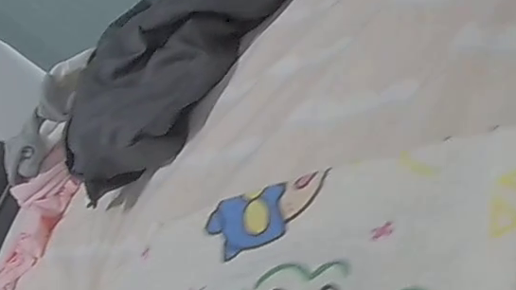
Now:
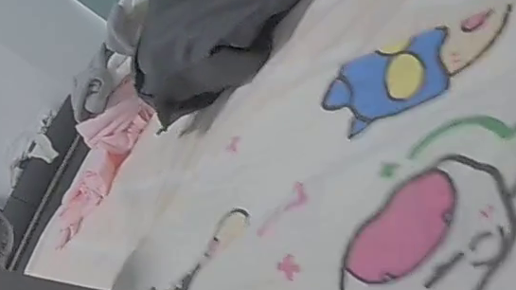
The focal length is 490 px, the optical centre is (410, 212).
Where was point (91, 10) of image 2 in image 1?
[27, 58]
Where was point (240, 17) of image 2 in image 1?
[158, 108]
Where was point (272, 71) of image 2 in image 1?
[184, 159]
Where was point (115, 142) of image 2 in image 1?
[48, 205]
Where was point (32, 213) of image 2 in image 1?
out of view
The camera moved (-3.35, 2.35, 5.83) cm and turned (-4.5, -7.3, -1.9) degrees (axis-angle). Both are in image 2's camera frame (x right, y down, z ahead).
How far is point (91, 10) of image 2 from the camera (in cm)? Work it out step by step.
Same point in image 1: (27, 58)
Lens distortion: too large to triangulate
Depth by eye ≈ 222.9 cm
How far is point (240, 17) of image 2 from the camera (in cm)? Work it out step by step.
Same point in image 1: (158, 108)
Lens distortion: too large to triangulate
Depth by eye ≈ 36.3 cm
